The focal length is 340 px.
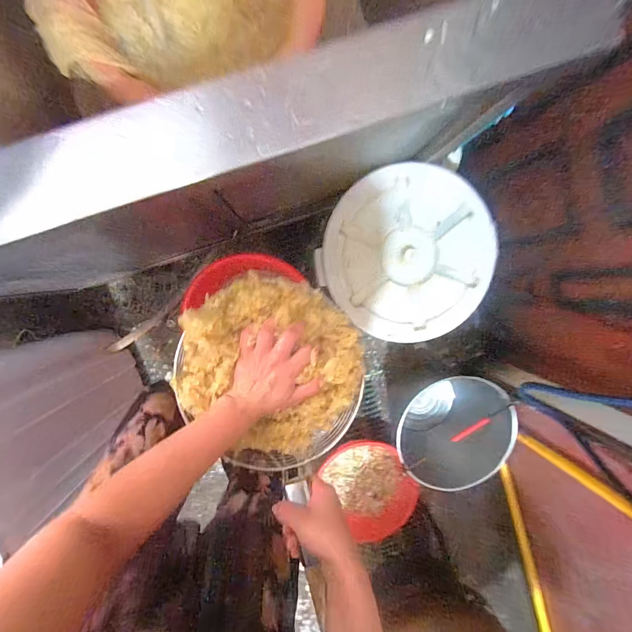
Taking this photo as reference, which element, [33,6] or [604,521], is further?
[604,521]

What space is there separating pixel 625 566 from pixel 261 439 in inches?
33.52

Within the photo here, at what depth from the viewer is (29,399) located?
68.6cm

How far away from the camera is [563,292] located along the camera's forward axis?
80.4cm

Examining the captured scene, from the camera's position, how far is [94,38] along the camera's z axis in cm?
45.7

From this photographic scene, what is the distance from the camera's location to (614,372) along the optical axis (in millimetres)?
715

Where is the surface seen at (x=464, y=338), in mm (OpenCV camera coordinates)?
(505, 75, 1167)

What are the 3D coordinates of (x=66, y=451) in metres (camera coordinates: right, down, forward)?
(-0.499, 0.272, 0.687)

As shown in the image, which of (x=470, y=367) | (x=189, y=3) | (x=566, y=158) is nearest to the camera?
(x=189, y=3)

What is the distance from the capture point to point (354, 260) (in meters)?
0.76

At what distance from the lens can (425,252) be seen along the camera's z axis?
0.77 meters

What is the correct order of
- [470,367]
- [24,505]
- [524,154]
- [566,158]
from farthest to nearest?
1. [470,367]
2. [524,154]
3. [566,158]
4. [24,505]

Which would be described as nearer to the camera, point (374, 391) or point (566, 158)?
point (566, 158)

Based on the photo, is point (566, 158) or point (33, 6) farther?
point (566, 158)

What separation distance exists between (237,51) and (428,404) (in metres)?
1.12

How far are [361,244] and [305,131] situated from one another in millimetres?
431

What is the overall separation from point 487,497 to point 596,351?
87.3 centimetres

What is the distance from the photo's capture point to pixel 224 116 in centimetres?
33.7

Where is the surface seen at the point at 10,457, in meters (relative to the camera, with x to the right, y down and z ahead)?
(-0.521, 0.241, 0.586)

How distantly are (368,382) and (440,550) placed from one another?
0.58 meters

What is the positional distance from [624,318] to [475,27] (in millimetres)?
631

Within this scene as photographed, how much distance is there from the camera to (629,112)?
560 millimetres

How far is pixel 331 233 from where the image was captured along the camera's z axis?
73.4 cm
